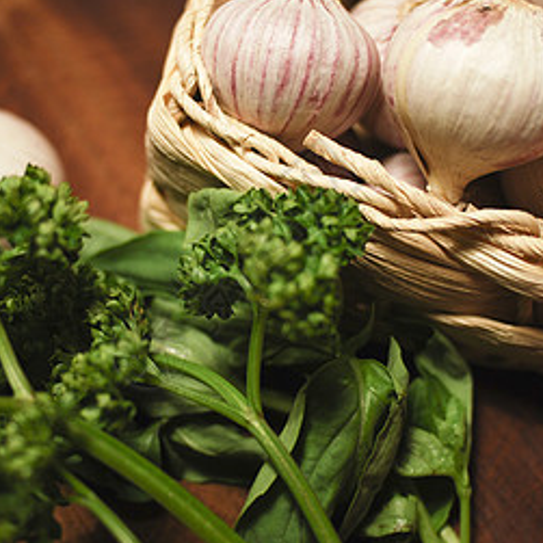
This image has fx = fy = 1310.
the garlic clove @ (483, 85) depth (from camera) = 31.9 cm
